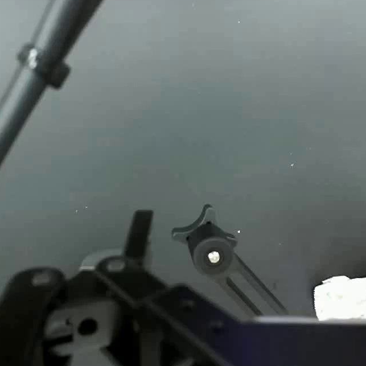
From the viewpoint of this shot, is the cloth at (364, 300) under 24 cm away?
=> Nope
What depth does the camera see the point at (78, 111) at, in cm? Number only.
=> 44.4
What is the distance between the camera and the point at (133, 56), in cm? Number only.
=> 43.9
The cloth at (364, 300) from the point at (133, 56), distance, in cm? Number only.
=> 38.2
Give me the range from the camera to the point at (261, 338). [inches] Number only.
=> 3.2
